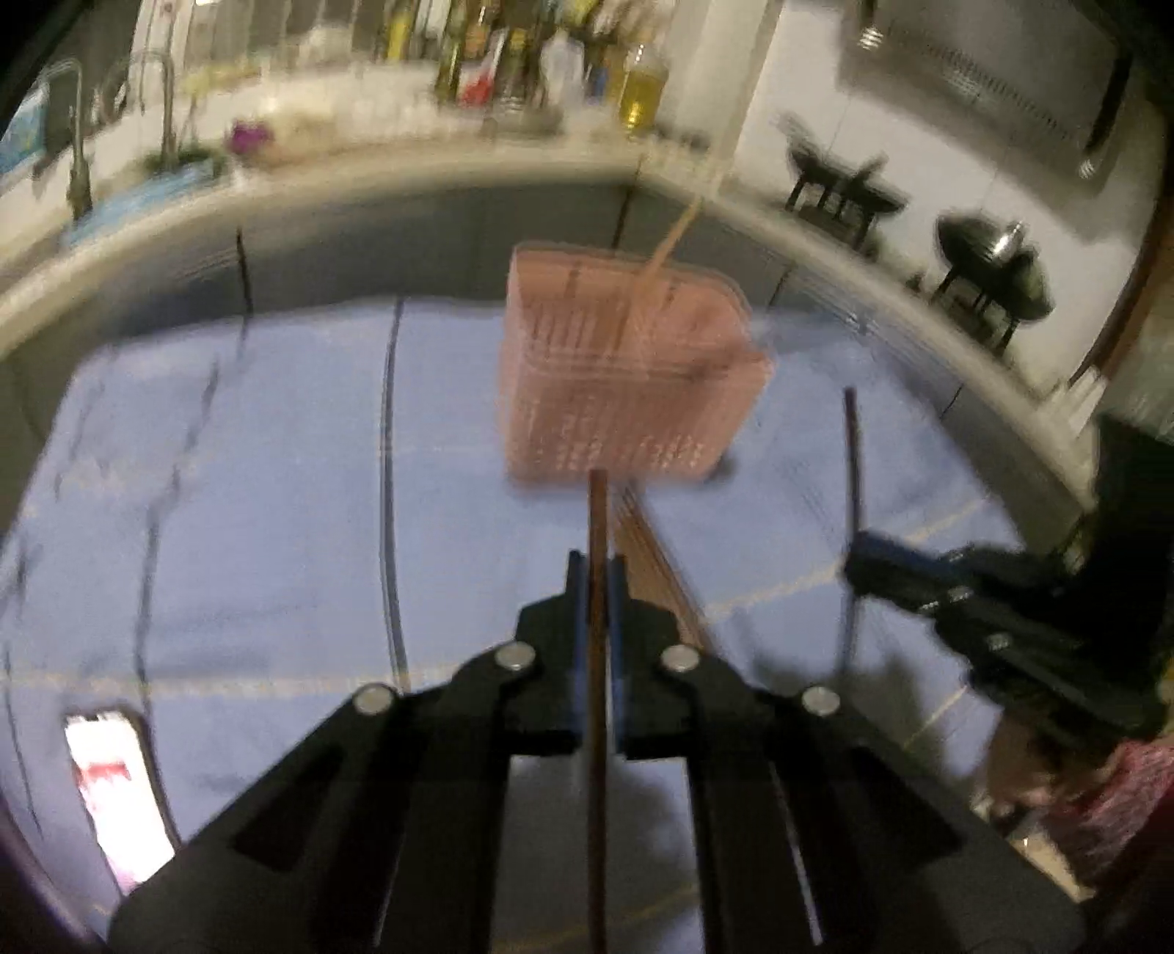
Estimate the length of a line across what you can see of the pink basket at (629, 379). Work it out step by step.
Actual size ≈ 15.0 cm
Edge pixels: (630, 478), (641, 261)
Apparent size = √((641 - 630)² + (478 - 261)²) = 217 px
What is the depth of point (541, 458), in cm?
27.2
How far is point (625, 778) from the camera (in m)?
0.190
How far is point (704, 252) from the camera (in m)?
0.795
